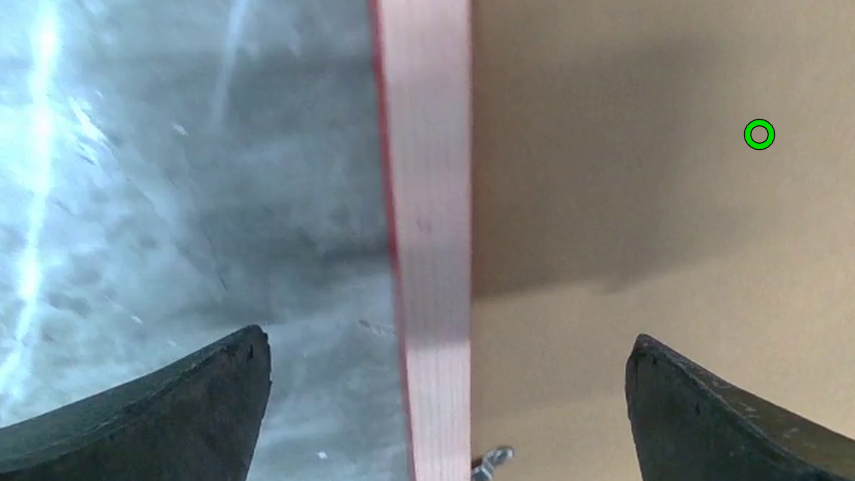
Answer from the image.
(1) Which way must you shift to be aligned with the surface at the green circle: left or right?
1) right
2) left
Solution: 1) right
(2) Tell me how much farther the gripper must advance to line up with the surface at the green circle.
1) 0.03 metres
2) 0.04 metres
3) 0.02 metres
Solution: 2) 0.04 metres
